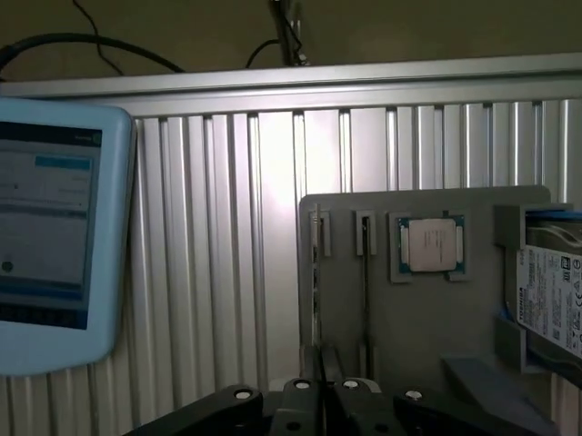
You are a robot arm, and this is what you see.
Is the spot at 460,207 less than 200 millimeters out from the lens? no
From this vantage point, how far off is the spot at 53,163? roughly 290 millimeters
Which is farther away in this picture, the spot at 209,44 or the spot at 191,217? the spot at 209,44
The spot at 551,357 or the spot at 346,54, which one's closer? the spot at 551,357
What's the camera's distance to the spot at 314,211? roughly 303 millimeters
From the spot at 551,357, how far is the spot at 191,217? roughly 293 millimeters
